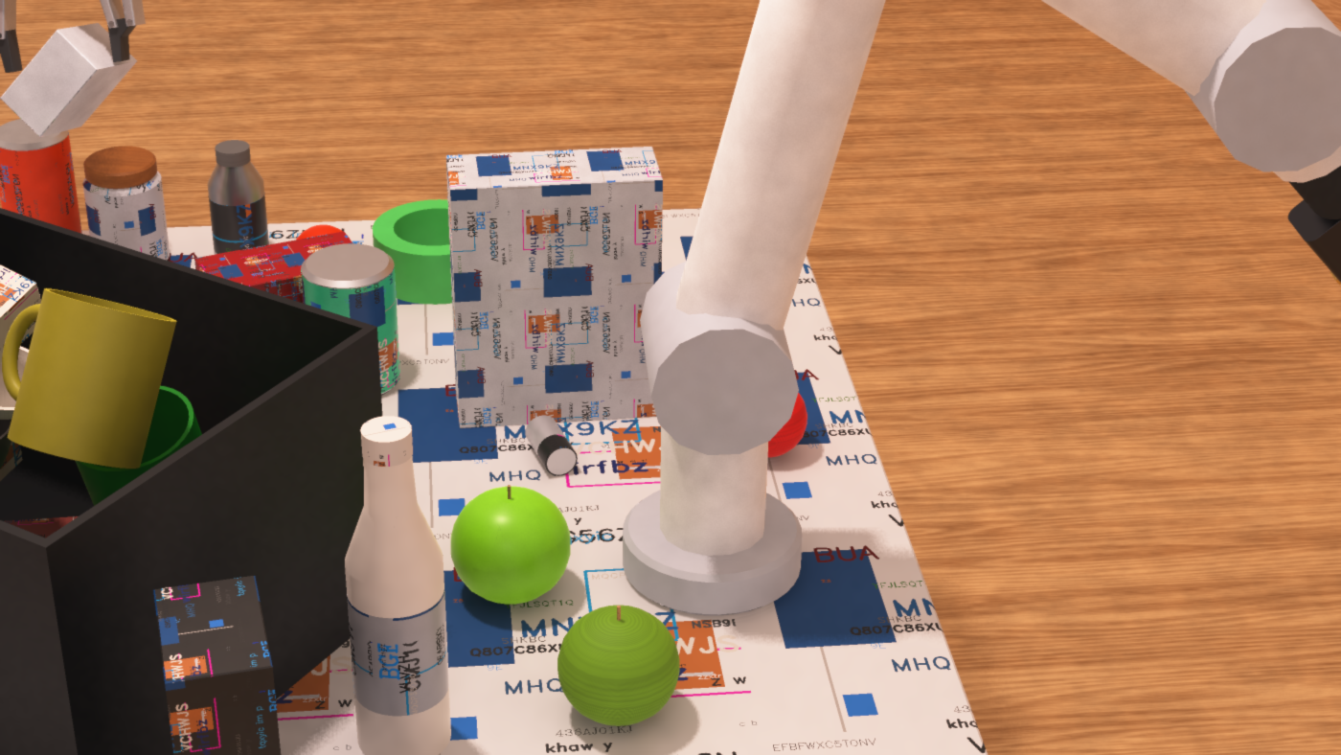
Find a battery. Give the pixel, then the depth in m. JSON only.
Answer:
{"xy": [551, 446], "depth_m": 1.689}

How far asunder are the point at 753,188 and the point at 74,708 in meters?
0.52

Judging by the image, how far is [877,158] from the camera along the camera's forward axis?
3696mm

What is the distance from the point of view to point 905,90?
3954mm

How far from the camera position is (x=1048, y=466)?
286.3 cm

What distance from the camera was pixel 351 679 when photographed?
1.48 metres

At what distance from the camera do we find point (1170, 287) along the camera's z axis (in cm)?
330.2

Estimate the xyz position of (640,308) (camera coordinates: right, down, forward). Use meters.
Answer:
(-0.024, -0.054, 1.725)

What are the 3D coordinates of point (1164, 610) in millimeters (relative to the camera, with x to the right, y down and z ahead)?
(578, 273, 2589)

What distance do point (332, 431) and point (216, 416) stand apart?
0.524ft

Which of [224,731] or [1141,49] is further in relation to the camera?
[1141,49]

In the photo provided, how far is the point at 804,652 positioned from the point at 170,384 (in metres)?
0.48

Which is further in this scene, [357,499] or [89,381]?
[357,499]

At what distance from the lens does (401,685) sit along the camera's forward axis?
53.84 inches

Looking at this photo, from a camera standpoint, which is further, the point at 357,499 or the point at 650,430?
the point at 650,430

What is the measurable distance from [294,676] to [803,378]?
0.55m

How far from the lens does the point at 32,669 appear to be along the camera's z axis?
1276 mm

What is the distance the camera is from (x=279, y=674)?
145.1cm
